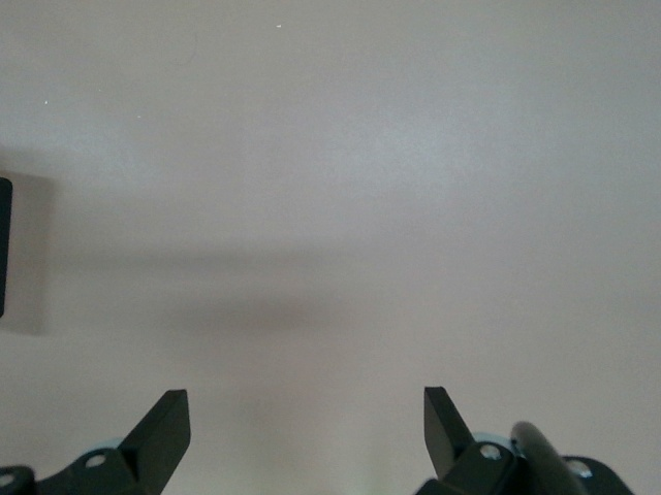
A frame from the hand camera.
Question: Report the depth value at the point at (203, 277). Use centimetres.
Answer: ~61.2 centimetres

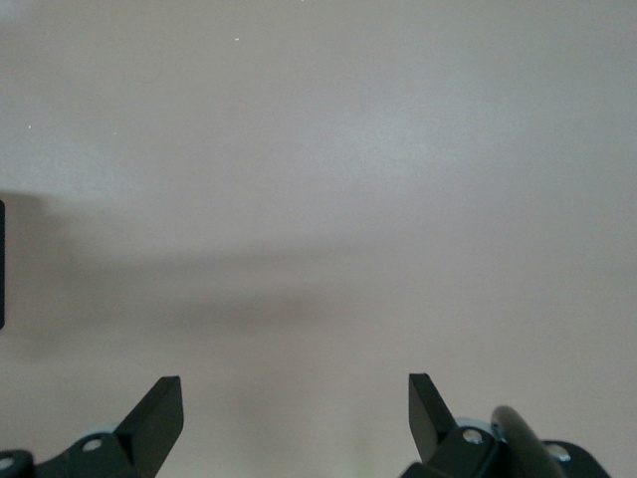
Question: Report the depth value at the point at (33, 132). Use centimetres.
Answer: ~60.9 centimetres

